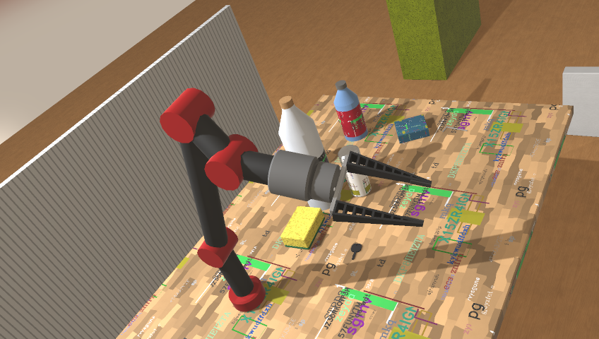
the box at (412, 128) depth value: 1.37 m
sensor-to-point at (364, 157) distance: 0.74 m
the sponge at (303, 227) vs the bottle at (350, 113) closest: The sponge
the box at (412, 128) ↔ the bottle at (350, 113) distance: 0.18 m
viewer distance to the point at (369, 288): 1.05 m
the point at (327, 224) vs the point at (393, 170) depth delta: 0.51 m
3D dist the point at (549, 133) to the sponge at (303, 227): 0.64 m
